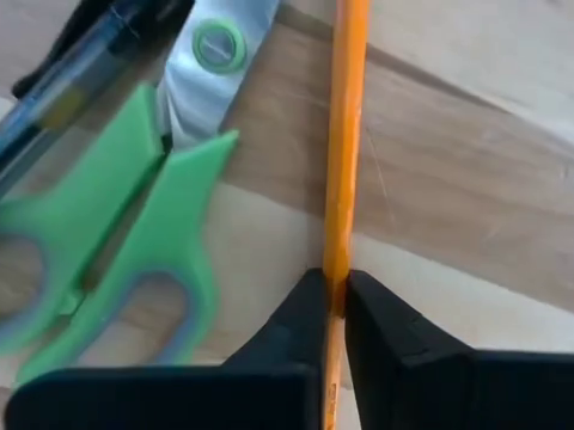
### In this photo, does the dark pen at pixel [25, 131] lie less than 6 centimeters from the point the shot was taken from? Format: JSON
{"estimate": false}

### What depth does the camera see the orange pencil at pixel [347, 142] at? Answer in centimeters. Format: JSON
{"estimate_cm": 9.5}

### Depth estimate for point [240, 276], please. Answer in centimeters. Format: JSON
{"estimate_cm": 11.0}

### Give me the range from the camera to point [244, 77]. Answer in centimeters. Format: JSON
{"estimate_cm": 9.2}

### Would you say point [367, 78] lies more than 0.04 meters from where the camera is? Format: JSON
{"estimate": true}

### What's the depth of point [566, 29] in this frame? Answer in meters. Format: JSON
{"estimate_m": 0.093}

